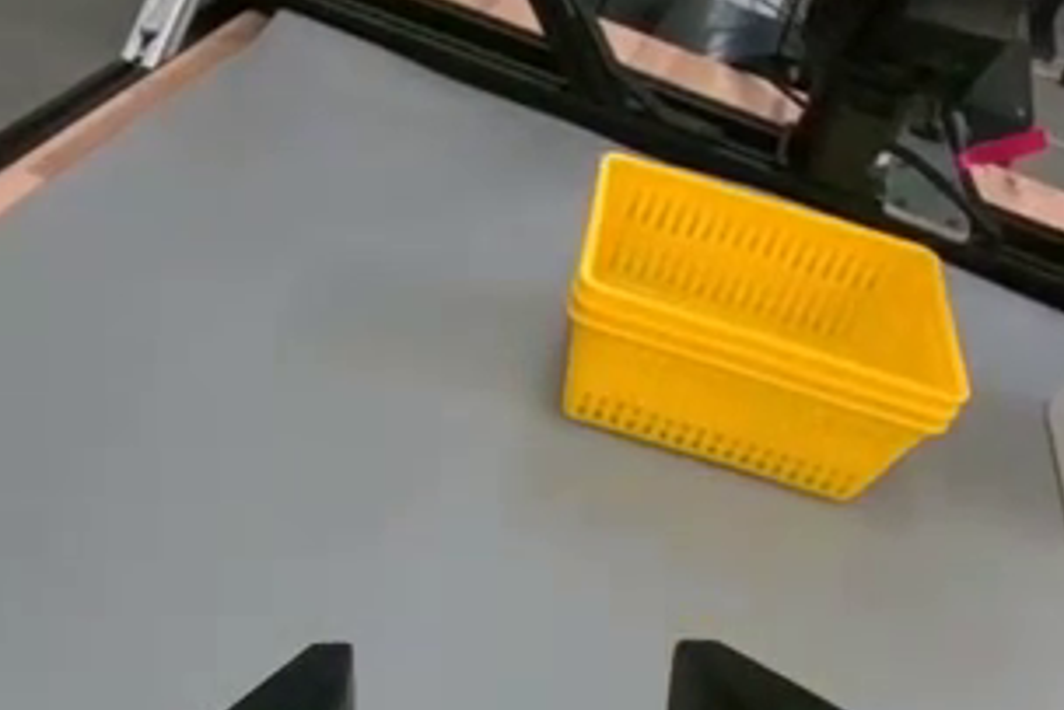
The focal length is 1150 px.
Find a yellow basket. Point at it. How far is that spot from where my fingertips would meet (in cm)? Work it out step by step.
Where the fingertips would meet: pixel (547, 704), depth ≈ 10.9 cm
Yellow basket: pixel (764, 358), depth ≈ 41.7 cm
Ahead = object depth − fingertip depth = 41.7 − 10.9 = 30.8 cm
Right of the fingertips ≈ 10.9 cm
Down from the fingertips ≈ -7.4 cm
Straight-line distance = √(ahead² + right² + down²) = √(30.8² + 10.9² + (-7.4)²) = 33.5 cm
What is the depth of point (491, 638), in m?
0.381
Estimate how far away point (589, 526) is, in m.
0.430
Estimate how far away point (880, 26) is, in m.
0.545
